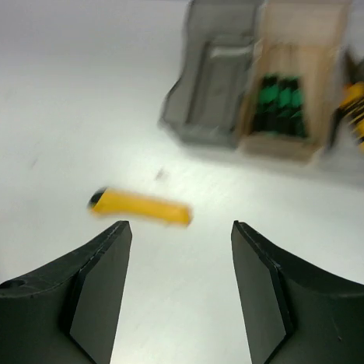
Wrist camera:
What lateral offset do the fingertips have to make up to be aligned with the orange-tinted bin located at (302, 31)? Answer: right by 14.0 cm
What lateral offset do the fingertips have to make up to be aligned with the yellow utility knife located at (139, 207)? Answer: left by 4.8 cm
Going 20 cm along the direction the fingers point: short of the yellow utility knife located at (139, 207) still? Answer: no
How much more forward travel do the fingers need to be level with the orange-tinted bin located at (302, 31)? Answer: 28.2 cm
